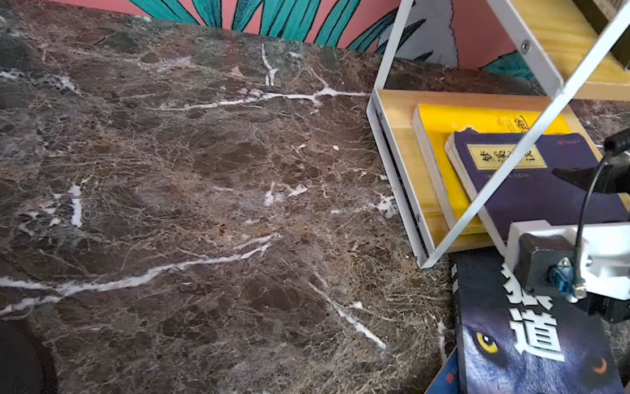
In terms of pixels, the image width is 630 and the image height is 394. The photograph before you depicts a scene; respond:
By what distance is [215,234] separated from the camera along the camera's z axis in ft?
1.157

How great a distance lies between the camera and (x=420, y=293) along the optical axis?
1.126ft

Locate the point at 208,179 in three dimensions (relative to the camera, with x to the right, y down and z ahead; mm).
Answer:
(-94, -13, 386)

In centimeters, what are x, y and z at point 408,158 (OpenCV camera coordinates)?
(9.8, -3.7, 38.8)

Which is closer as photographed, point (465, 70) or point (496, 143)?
point (496, 143)

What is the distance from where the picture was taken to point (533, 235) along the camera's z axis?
22.1 centimetres

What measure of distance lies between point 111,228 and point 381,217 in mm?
231

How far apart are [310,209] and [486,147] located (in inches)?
7.34

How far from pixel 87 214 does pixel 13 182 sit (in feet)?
0.198

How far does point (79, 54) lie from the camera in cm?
45.2

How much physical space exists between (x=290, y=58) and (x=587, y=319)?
43.3cm

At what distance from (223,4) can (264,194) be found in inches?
9.85

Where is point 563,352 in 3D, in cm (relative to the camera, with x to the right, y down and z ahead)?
(21.7, 12.8, 29.0)

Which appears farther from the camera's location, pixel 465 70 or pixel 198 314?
pixel 465 70

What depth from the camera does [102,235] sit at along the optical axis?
34.0 centimetres

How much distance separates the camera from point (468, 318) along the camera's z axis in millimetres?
306

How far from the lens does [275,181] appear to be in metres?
0.395

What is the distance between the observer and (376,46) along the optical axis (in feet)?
1.817

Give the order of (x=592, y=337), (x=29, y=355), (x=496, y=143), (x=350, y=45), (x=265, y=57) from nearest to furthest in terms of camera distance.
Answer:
(x=29, y=355) < (x=592, y=337) < (x=496, y=143) < (x=265, y=57) < (x=350, y=45)

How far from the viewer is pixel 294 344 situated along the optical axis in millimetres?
304

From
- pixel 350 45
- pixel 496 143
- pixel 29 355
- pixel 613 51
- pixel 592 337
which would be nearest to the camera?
pixel 613 51

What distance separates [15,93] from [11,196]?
108mm

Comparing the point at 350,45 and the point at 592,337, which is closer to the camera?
the point at 592,337
